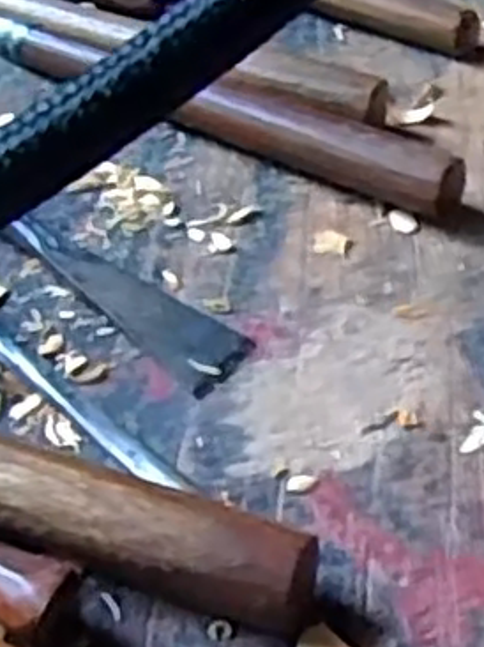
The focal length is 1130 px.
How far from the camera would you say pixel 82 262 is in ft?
0.926

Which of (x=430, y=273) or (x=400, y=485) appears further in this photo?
(x=430, y=273)

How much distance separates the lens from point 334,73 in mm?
329

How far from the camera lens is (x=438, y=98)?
1.158ft

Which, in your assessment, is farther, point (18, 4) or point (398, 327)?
point (18, 4)

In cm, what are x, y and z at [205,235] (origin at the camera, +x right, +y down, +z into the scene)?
(-1.0, -2.3, 30.0)

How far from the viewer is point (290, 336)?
0.272 metres

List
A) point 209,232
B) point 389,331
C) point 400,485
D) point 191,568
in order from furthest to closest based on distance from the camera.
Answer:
point 209,232 → point 389,331 → point 400,485 → point 191,568

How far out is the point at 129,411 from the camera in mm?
255

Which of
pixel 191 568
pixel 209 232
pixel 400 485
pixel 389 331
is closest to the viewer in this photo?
pixel 191 568

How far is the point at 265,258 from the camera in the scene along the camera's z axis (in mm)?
293

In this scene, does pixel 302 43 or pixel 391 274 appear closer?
pixel 391 274

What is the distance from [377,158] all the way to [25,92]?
121 mm

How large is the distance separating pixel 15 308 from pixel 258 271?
2.42 inches

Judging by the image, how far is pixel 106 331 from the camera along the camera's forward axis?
27.3 centimetres

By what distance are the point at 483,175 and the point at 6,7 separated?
0.171 meters

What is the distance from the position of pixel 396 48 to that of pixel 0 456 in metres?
0.222

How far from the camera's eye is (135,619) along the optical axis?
0.712 feet

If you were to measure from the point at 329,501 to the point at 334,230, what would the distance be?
8.9 centimetres

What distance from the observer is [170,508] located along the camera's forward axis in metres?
0.211

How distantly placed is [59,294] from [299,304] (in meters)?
0.060

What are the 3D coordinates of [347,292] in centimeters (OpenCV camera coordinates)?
(2.6, -0.8, 28.4)

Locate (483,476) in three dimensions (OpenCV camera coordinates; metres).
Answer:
(0.050, 0.031, 0.240)
